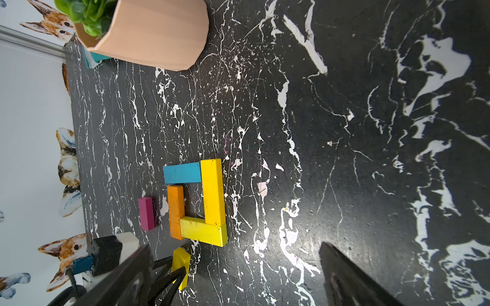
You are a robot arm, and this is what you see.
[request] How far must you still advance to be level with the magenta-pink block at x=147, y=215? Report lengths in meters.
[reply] about 0.196 meters
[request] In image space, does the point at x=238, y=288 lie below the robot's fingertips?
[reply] yes
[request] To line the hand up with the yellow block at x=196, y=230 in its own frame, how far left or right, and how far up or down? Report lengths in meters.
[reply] left by 0.067 meters; down by 0.133 meters
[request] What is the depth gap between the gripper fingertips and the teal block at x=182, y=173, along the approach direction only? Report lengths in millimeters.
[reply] about 176 millimeters
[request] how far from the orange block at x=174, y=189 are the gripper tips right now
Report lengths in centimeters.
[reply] about 23.1 centimeters
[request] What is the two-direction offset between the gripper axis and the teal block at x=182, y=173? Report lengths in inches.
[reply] left by 3.7 inches; down by 2.5 inches
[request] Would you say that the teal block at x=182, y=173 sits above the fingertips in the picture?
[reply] yes
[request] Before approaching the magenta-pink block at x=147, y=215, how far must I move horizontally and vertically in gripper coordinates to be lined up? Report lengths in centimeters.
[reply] left by 18.6 centimeters; down by 16.8 centimeters
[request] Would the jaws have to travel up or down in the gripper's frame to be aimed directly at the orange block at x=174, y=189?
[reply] down
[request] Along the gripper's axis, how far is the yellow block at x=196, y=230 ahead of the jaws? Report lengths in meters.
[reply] about 0.131 meters
